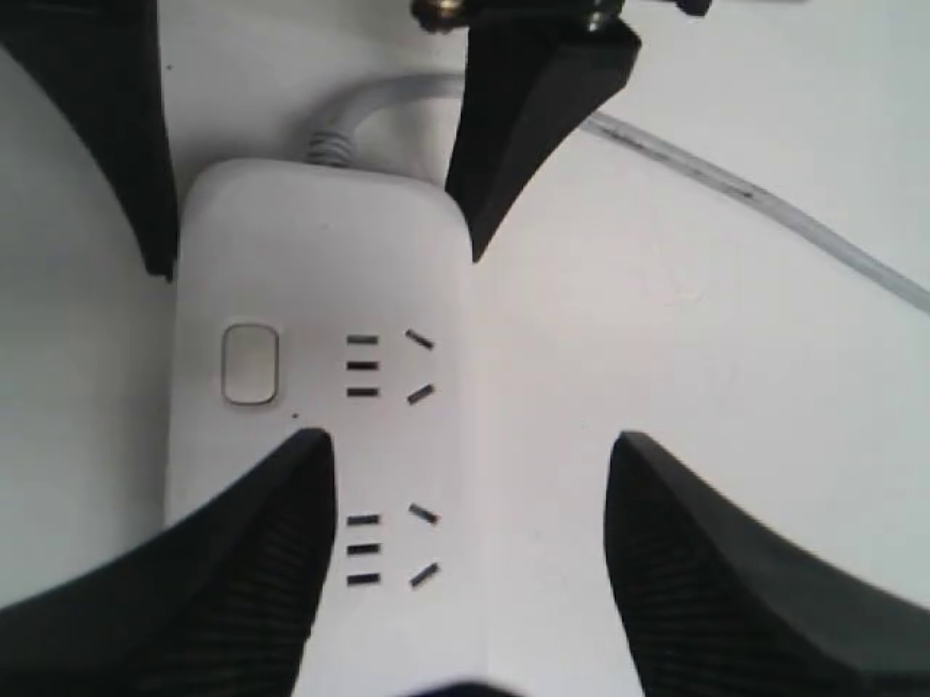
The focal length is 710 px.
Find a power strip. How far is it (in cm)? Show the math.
Position in the image: (324, 294)
Edge pixels: (170, 434), (471, 422)
Size in pixels = sqrt((471 - 170)^2 + (434 - 422)^2) = 301 px
Actual size ≈ 6.7 cm
Distance = focal length * actual size / size in pixels = 710 * 6.7 / 301 = 15.8 cm
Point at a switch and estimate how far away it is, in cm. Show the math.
Position in the image: (250, 344)
Edge pixels: (249, 324), (249, 404)
Size in pixels = 404 - 324 = 80 px
Actual size ≈ 1.8 cm
Distance = focal length * actual size / size in pixels = 710 * 1.8 / 80 = 16.0 cm
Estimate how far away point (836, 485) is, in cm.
25.4
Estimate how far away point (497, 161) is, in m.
0.17
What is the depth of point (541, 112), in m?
0.16
